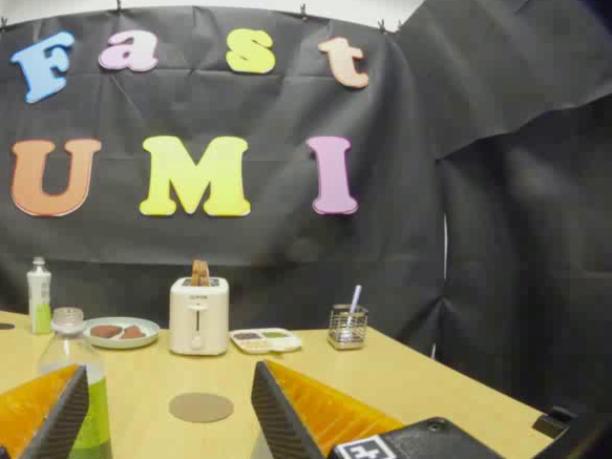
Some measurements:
When you look at this picture and think about how far things are from the camera, which would you say is nearer, the round coaster near (201, 407) or the surface at (412, 220)?
The nearer one is the round coaster near (201, 407).
is the bottle near (96, 419) nearer to camera compared to the toaster near (198, 315)
True or false?
True
Could you estimate how far the surface at (371, 390) is from the camera? No need to be exact.
Looks like 49 centimetres.
What's the range from the camera to the surface at (177, 265)? No need to be exact.
It's roughly 90 centimetres from the lens.
How far back from the surface at (212, 444) is the surface at (213, 128) along the optical axis? No need to be exact.
Roughly 68 centimetres.
